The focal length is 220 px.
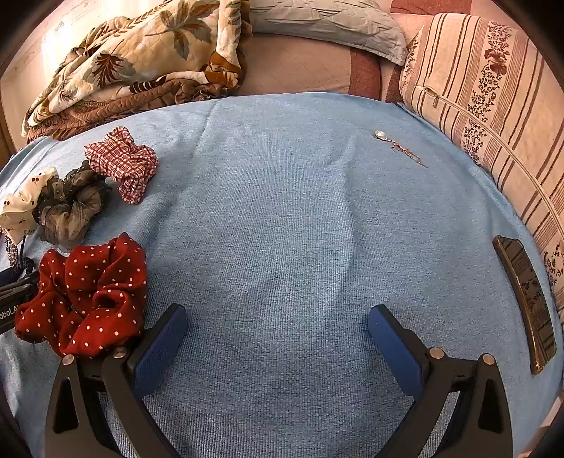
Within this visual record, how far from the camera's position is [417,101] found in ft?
1.073

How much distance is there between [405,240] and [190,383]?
0.541 feet

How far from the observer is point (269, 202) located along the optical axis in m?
0.160

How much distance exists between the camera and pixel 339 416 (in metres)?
0.074

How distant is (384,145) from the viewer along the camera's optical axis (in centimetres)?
23.9

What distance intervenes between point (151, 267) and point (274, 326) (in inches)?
3.37

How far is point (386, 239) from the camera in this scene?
0.141 metres

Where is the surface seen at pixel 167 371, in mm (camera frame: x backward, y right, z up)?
(-84, -55, -64)

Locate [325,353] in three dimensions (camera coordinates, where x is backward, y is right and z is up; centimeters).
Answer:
(-9.5, 2.3, -5.4)

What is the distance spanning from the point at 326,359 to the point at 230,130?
0.259m

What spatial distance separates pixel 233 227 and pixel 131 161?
0.111m

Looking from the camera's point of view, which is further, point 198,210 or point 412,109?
point 412,109

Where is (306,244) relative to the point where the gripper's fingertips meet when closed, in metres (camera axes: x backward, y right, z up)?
(-0.007, 0.016, 0.036)

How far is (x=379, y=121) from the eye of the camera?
0.986ft

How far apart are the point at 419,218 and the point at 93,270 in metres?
0.233

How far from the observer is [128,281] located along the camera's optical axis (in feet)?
0.284

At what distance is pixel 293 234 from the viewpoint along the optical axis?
141 mm

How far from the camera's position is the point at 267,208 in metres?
0.155

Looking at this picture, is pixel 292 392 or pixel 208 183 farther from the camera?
pixel 208 183

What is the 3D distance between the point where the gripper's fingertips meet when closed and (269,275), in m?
0.020

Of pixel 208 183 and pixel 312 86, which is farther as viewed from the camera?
pixel 312 86

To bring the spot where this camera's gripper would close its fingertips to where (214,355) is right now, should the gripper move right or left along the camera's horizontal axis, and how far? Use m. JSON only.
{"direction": "left", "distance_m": 0.032}

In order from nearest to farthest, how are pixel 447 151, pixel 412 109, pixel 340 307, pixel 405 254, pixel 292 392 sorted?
pixel 292 392
pixel 340 307
pixel 405 254
pixel 447 151
pixel 412 109

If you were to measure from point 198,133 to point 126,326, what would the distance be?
0.244m

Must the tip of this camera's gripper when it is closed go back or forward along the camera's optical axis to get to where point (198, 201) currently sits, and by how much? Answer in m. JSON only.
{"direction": "forward", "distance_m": 0.029}

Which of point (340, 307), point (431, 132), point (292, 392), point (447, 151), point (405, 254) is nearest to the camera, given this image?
point (292, 392)

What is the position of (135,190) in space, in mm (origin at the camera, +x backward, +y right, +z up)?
(-147, -118, 44)
